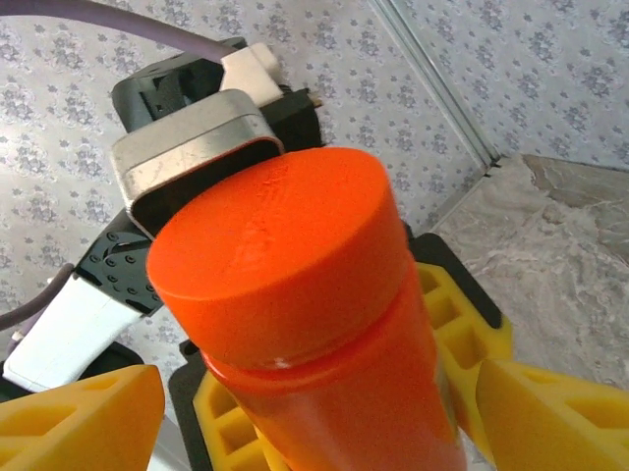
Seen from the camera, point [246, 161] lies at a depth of 95 mm.
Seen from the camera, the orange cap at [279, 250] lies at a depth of 59 mm.
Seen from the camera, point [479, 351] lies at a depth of 112 mm.
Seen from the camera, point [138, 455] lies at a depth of 82 mm.
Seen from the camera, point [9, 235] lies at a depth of 659 mm.
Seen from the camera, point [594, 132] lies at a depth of 574 mm.
